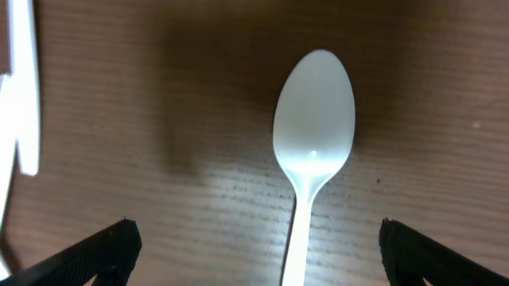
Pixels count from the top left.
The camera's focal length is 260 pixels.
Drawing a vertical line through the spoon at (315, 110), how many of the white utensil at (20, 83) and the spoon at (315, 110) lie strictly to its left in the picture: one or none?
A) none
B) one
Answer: B
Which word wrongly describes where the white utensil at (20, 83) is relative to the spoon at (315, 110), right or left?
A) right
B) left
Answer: A
